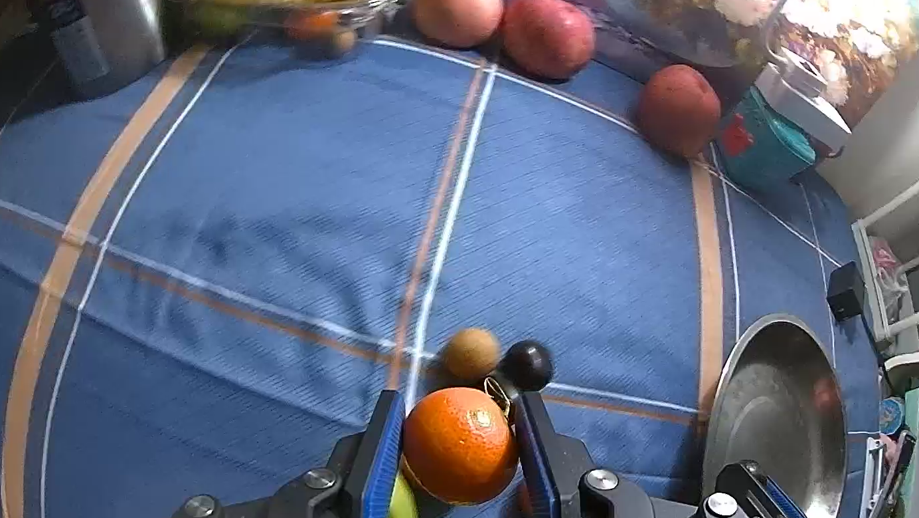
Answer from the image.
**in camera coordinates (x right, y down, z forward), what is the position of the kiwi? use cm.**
(0.7, 2.8, 19.0)

